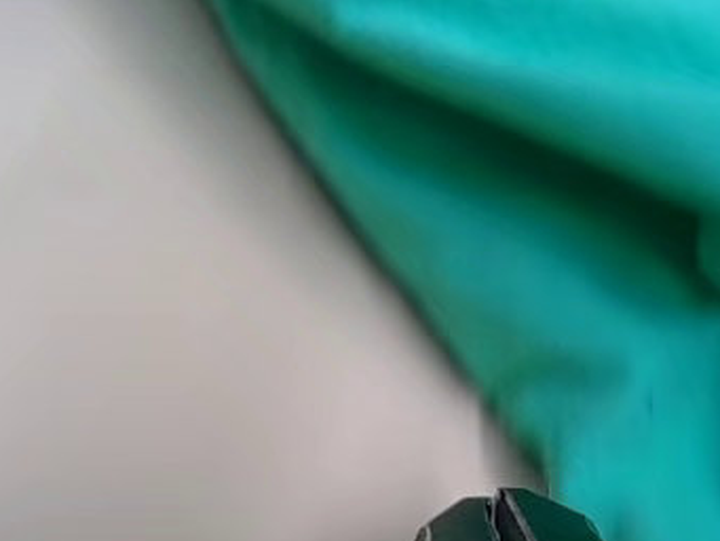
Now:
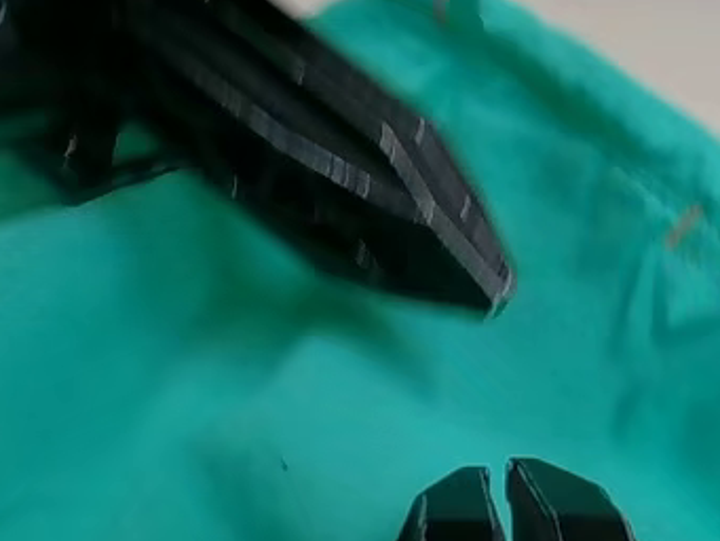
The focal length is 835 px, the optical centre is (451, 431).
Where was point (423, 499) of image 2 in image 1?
on the gripper
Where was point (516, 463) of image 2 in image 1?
on the gripper
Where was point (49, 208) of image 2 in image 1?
out of view
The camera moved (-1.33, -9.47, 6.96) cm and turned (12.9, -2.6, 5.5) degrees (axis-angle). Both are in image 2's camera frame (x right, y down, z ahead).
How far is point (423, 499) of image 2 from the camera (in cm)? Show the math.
Same point in image 1: it moves with the camera, so can't triangulate
Estimated depth ≈ 8.4 cm
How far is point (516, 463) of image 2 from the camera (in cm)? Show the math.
Same point in image 1: it moves with the camera, so can't triangulate
Estimated depth ≈ 9.2 cm
